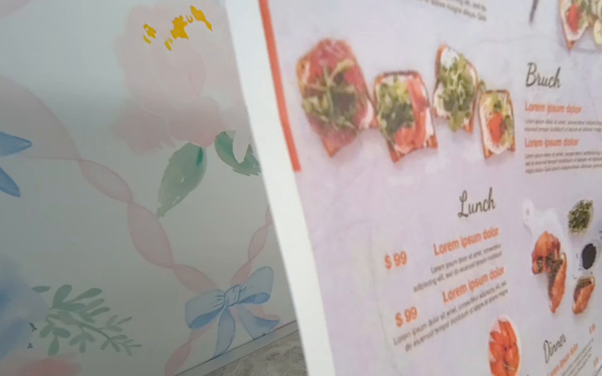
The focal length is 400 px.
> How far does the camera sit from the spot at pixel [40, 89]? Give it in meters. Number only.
0.431
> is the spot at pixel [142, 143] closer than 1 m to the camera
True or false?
true
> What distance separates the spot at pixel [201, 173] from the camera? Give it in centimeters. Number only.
54.8
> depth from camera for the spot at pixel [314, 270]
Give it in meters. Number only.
0.079
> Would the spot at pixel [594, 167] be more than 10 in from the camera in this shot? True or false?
false
